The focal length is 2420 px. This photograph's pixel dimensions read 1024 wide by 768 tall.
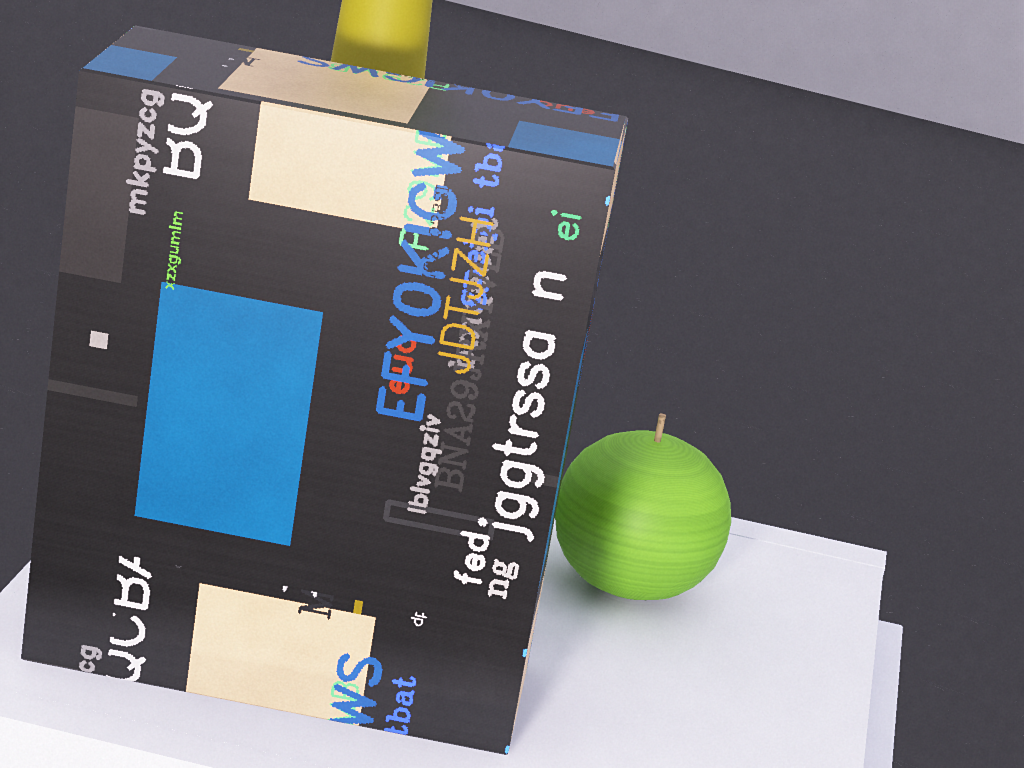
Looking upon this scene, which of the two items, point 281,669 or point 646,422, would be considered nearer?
point 281,669

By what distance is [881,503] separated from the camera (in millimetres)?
2580

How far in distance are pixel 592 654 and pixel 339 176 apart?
218 mm

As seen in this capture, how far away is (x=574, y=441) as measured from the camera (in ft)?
8.541

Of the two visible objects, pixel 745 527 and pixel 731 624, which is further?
pixel 745 527

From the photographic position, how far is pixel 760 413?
277.4cm

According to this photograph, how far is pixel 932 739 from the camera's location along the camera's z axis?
82.59 inches

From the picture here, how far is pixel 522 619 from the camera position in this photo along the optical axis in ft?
2.432

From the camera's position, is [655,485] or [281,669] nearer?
[281,669]

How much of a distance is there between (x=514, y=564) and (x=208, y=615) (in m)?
0.098

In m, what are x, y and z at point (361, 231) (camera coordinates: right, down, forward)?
(-0.044, -0.044, 0.704)

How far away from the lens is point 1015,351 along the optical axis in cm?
313.5

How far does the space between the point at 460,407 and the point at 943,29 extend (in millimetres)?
3632

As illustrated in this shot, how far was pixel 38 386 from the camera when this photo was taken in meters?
2.507

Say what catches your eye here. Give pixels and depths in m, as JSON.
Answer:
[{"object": "box", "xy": [313, 382], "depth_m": 0.722}]

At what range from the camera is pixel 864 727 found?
0.815 m

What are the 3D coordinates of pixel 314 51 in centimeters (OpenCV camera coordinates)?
(-32.8, -55.2, 401.8)

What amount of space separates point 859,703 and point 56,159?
2549mm
